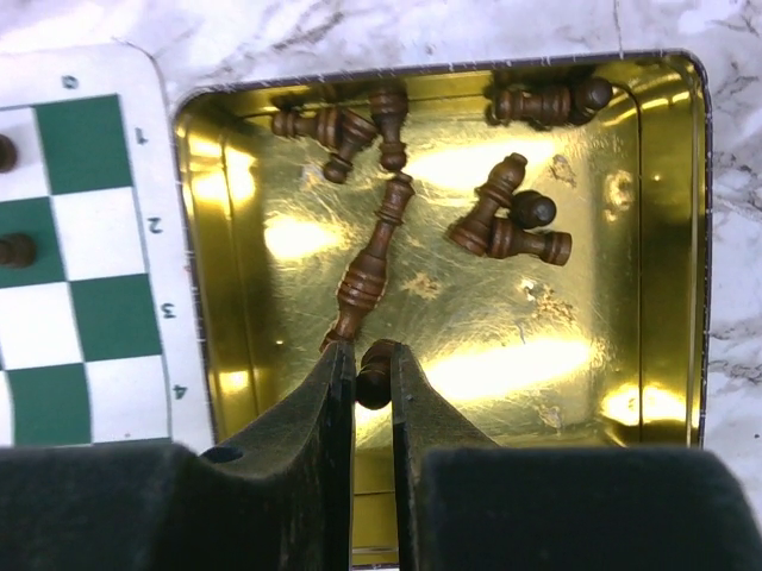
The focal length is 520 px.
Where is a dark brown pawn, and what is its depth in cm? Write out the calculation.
Location: (473, 228)
Edges: (464, 247), (513, 153)
Size in the image = sqrt((513 - 464)^2 + (247 - 153)^2) = 106 px
Real size ≈ 4.0 cm
Depth = focal length * real size / size in the image = 520 * 4.0 / 106 = 19.6 cm
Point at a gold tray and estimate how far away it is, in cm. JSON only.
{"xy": [560, 350], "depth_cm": 22.4}
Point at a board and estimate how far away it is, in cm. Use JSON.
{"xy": [44, 351], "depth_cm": 22.9}
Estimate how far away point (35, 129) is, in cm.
21.3
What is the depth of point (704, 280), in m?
0.168
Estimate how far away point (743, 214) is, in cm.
21.7
